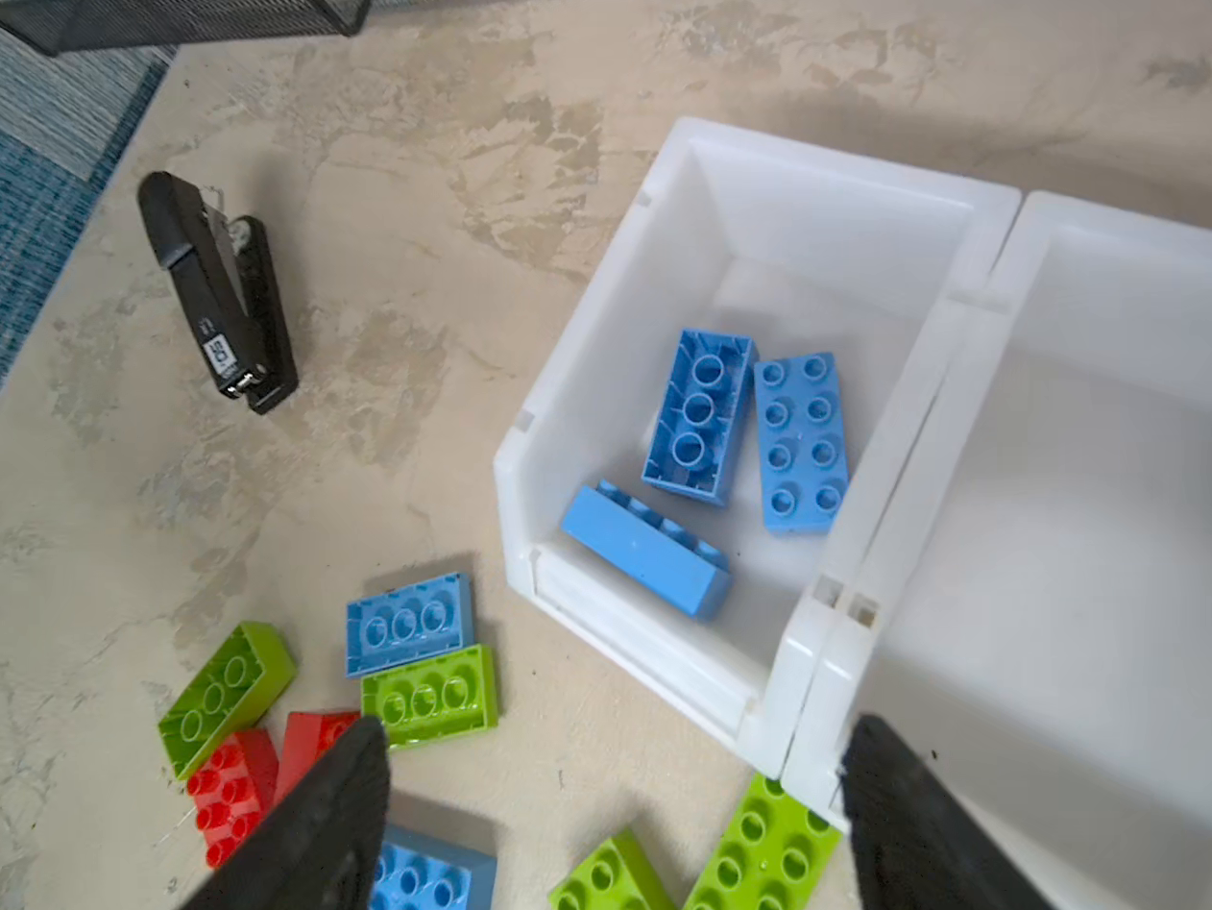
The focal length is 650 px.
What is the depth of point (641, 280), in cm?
24.4
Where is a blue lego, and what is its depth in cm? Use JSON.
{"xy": [797, 385], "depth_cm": 25.0}
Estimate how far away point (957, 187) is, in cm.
19.6
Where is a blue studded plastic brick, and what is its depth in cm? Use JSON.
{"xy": [682, 569], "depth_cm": 23.4}
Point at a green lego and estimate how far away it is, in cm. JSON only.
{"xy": [247, 674], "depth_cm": 31.0}
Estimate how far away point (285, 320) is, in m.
0.413
